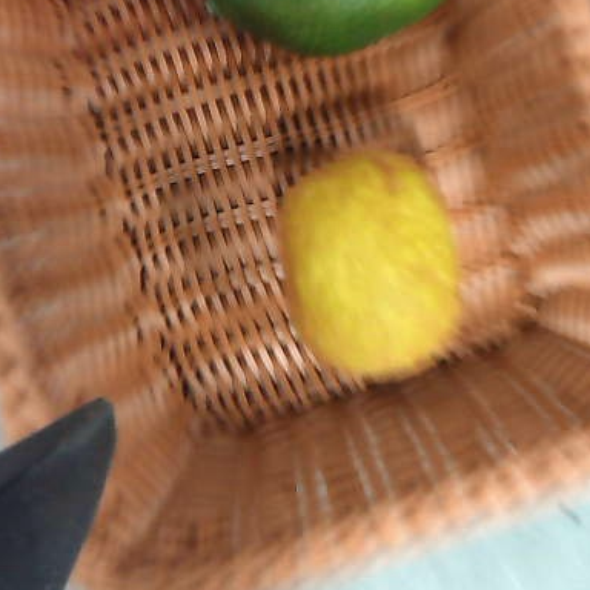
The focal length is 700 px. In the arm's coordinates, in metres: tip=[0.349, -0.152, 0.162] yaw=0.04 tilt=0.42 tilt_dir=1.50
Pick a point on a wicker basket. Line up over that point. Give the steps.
Wicker basket: pixel (116, 142)
Spot straight below the gripper: (366, 363)
Gap right in the image ≈ -0.086 m
Gap up in the image ≈ 0.076 m
Image right, in the arm's axes = (cos(yaw), sin(yaw)) = (cos(0.04), sin(0.04)) = (0.999, 0.040)
Image up, in the arm's axes = (-sin(yaw), cos(yaw)) = (-0.040, 0.999)
Move = gap right · image right + gap up · image up = -0.086 · (0.999, 0.040) + 0.076 · (-0.040, 0.999) = (-0.089, 0.072) m
New position = tip + move = (0.349, -0.152) + (-0.089, 0.072) = (0.260, -0.080) m
Distance to move = √((-0.089)² + 0.072²) = 0.114 m
Lined up before the move (within 0.02 m)? 0.114 ≥ 0.02, so no
